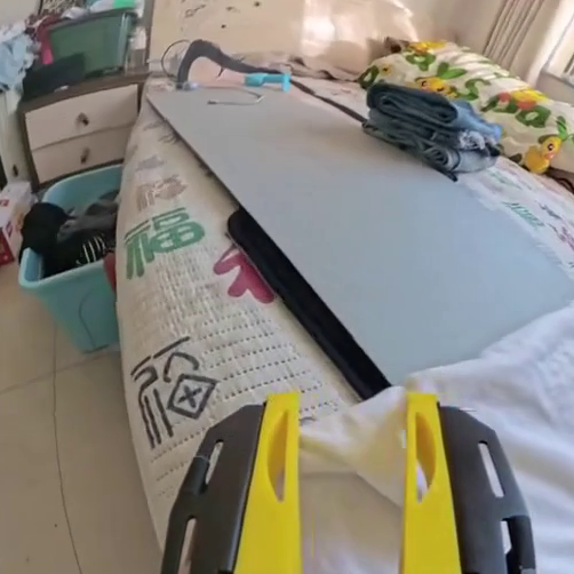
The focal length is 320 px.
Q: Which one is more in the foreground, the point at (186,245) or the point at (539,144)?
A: point at (186,245)
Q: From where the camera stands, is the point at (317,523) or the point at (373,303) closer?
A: point at (317,523)
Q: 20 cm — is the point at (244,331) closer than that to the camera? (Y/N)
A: N
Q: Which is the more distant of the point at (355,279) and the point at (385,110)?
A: point at (385,110)
